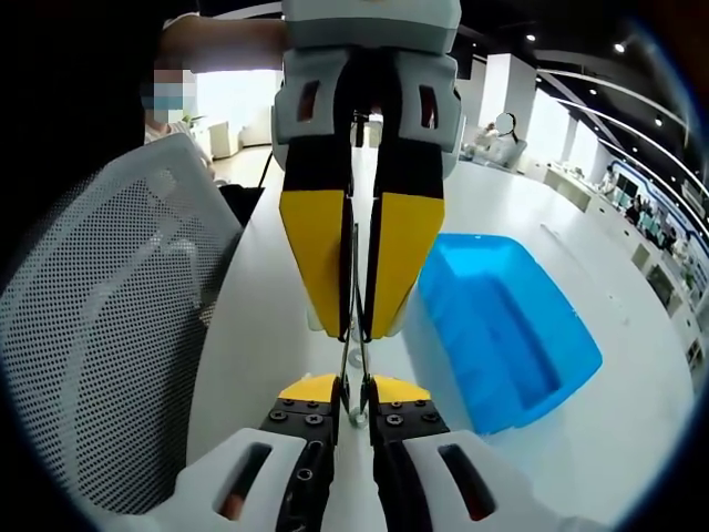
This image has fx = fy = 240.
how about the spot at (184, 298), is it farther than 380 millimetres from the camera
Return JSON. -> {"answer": false}
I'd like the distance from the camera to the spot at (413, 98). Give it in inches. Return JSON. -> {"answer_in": 2.8}
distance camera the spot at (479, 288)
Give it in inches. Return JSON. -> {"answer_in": 8.8}
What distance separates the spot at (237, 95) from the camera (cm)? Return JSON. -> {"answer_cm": 290.0}
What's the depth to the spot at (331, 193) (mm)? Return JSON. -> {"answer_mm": 68}
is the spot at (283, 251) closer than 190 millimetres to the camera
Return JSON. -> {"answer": false}
